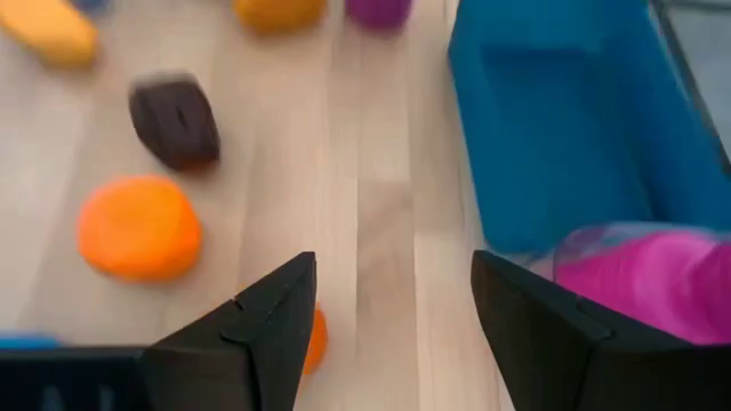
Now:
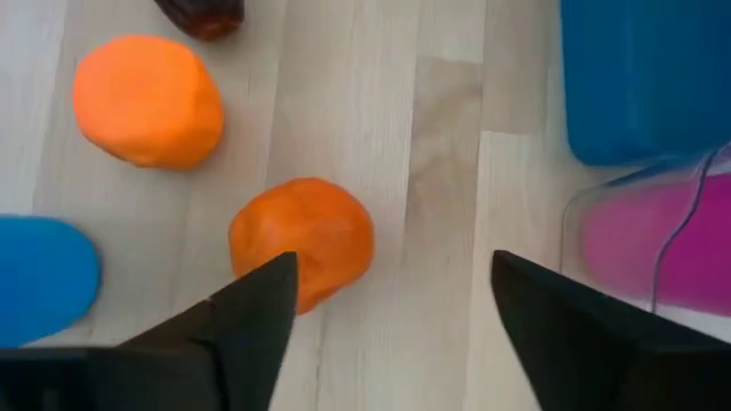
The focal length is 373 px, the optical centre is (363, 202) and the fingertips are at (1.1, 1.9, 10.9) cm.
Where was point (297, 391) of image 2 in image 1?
out of view
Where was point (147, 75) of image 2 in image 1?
[142, 209]
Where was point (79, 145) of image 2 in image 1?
[72, 269]
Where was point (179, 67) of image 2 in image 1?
[168, 202]
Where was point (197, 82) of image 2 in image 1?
[181, 213]
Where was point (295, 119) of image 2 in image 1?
[261, 234]
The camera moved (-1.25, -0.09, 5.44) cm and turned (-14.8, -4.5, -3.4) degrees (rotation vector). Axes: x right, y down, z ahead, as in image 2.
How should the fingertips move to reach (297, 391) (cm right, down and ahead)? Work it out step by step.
Same point in image 1: out of view, so can't triangulate
Depth by eye ≈ 22.9 cm
Right of the camera = (x - centre x) × depth / focal length = (297 - 363) × 22.9 / 373 = -4.1 cm
Down from the camera = (y - centre y) × depth / focal length = (391 - 202) × 22.9 / 373 = 11.6 cm
Offset = (right, down, depth) - fingertips = (-4.1, 11.6, 22.9) - (1.1, 1.9, 10.9) = (-5.2, 9.7, 12.0) cm
Would the fingertips close on that exact spot? no
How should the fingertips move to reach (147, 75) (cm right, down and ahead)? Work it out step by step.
Same point in image 1: (142, 209)
Lens distortion: small
With the camera's turn undone = (142, 209) rotated by (14.8, 4.5, 3.4) degrees = (176, 100)
Parallax in x = 176 - 147 = 29 px
Pixels from centre = 176 - 363 = -187 px
Depth = (focal length × move right - pixels from centre × move ahead) / parallax = (373 × (-1.25) - (-187) × 5.44) / 29 = (-466.25 - (-1017.28)) / 29 = 551.03 / 29 = 19.0 cm
Right of the camera = (x - centre x) × depth / focal length = (147 - 363) × 19.0 / 373 = -11.0 cm
Down from the camera = (y - centre y) × depth / focal length = (75 - 202) × 19.0 / 373 = -6.5 cm
Offset = (right, down, depth) - fingertips = (-11.0, -6.5, 19.0) - (1.1, 1.9, 10.9) = (-12.1, -8.4, 8.1) cm
Would the fingertips close on that exact spot? no
